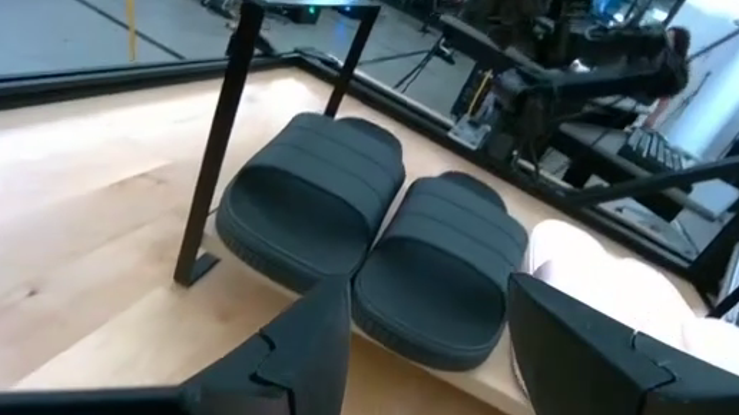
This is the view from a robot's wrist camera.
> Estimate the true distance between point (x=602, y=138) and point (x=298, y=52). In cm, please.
Estimated: 73.9 cm.
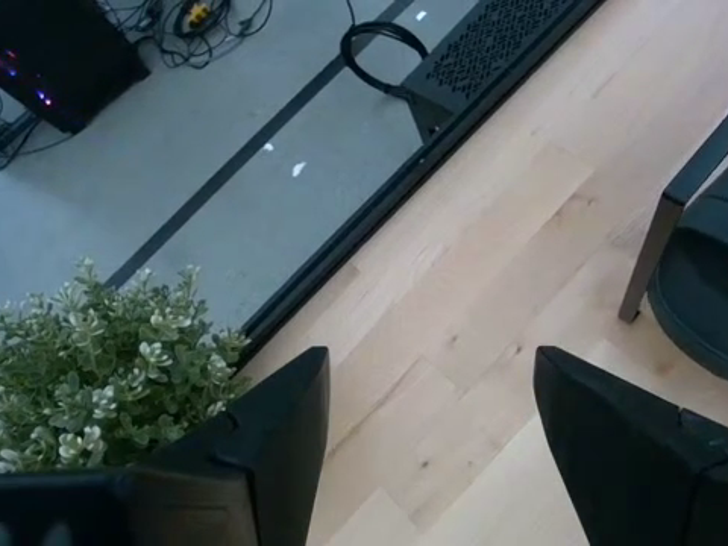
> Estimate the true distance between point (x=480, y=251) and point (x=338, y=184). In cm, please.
Estimated: 119.4 cm.
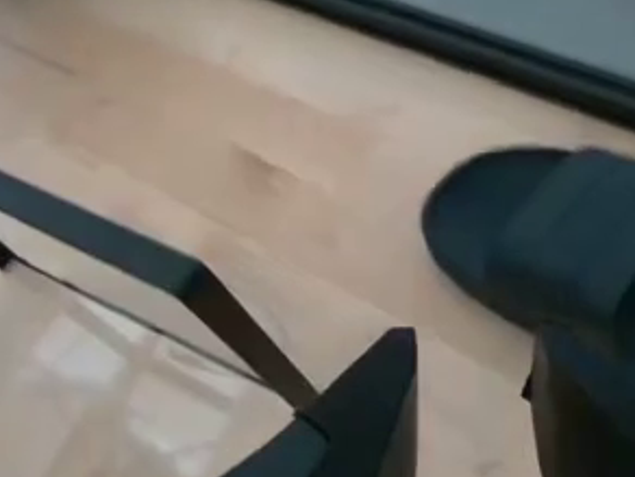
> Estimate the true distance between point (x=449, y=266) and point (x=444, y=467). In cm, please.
Estimated: 9.5 cm.
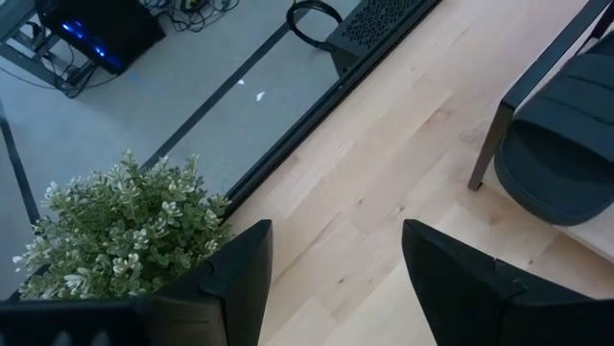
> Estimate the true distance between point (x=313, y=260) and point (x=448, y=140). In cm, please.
Estimated: 22.5 cm.
